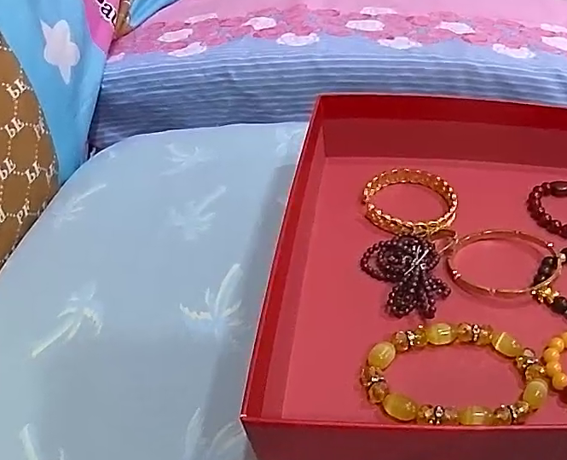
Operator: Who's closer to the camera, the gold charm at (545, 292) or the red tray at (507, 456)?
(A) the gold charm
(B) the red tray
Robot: (B) the red tray
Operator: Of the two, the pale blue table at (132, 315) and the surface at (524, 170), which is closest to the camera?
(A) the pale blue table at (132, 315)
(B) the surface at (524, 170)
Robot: (A) the pale blue table at (132, 315)
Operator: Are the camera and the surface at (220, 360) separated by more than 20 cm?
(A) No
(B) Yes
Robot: (B) Yes
